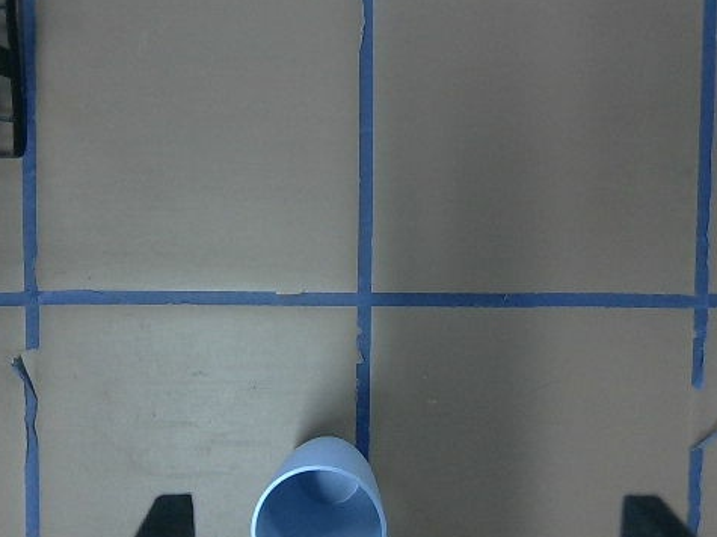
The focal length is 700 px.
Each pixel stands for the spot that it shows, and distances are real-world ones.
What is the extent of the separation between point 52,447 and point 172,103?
267mm

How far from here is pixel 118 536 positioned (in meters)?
0.516

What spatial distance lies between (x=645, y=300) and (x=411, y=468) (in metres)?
0.207

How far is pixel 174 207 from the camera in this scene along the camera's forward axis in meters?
0.503

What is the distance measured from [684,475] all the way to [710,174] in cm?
21.8

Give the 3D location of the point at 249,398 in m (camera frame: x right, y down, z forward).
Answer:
(-0.079, 0.095, 0.511)

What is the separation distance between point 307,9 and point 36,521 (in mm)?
423

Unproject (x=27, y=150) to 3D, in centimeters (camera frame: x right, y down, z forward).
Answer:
(-23.9, -8.6, 50.1)

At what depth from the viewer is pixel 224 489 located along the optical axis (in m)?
0.515

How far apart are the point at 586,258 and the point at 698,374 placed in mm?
116

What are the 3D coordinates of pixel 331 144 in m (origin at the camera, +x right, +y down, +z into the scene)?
(-0.020, -0.089, 0.501)

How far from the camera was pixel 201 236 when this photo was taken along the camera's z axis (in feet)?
1.655

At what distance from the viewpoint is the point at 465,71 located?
49.8 cm

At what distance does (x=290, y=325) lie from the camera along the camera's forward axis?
1.667ft

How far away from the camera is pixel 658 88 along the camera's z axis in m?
0.498

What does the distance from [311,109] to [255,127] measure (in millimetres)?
42

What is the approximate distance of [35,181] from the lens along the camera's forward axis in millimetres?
502

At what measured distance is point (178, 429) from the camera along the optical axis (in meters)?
0.512
